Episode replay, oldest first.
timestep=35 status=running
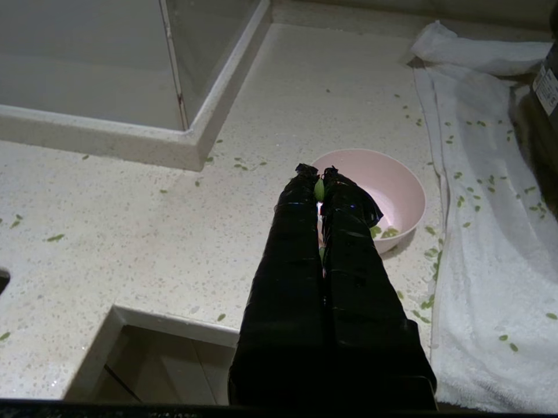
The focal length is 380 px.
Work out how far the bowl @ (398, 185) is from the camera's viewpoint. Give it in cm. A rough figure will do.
39 cm
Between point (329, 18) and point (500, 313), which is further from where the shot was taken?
point (329, 18)
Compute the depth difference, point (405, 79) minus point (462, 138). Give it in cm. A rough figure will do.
9 cm
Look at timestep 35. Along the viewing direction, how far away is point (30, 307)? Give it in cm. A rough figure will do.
32 cm
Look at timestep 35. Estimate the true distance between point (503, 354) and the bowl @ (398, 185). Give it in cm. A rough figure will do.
18 cm
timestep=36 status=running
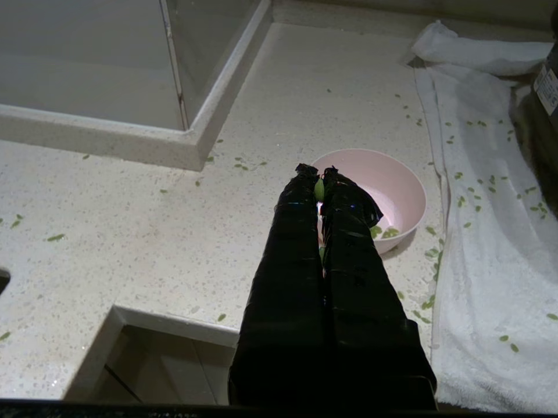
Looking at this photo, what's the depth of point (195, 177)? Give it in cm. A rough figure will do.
42 cm
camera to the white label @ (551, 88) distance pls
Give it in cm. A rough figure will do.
40 cm
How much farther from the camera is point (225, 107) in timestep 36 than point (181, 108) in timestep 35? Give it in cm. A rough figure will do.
10 cm
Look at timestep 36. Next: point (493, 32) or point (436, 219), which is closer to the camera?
point (436, 219)
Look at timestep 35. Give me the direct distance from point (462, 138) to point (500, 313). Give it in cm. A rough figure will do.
24 cm
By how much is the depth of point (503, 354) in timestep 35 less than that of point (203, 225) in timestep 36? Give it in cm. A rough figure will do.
8 cm
